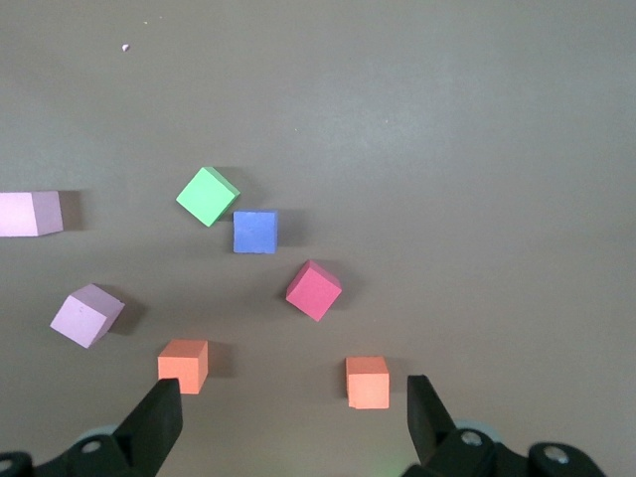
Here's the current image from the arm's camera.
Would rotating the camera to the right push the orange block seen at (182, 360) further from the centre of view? Yes.
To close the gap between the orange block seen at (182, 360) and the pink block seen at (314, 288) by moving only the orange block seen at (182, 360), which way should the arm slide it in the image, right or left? Right.
